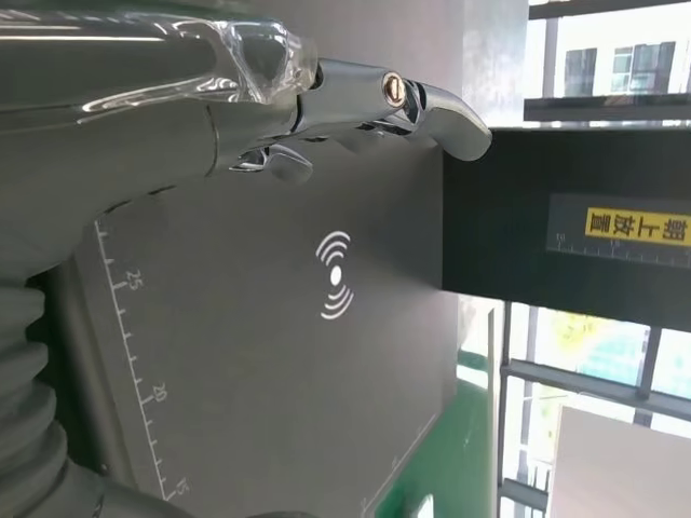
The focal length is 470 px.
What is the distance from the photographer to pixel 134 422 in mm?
186

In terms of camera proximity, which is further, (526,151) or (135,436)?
(526,151)

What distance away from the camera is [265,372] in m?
0.251

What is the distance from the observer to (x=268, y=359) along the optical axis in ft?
0.826

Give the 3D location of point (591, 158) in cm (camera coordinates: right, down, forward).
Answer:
(18.3, -7.5, 33.7)

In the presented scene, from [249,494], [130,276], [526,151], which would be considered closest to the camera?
[130,276]

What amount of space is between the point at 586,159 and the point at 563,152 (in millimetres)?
18

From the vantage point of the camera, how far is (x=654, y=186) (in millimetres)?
317

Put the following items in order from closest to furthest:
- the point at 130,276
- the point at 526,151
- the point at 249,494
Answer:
the point at 130,276 → the point at 249,494 → the point at 526,151

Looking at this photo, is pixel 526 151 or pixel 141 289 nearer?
pixel 141 289

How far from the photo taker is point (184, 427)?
20.8cm

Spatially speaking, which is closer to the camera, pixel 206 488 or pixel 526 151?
pixel 206 488

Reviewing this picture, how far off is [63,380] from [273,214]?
118mm

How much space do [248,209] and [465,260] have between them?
0.801ft

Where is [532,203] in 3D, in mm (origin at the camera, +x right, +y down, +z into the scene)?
(152, -45, 369)

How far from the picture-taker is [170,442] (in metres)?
0.201

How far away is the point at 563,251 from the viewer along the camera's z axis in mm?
367

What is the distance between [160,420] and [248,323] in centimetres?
6.1

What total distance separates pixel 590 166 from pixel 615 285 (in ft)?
0.311

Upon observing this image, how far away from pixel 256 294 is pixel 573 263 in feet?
0.858

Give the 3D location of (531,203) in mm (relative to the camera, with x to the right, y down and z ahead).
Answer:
(151, -45, 370)

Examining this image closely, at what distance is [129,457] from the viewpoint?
7.24 inches

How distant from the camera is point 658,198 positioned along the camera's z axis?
12.50 inches
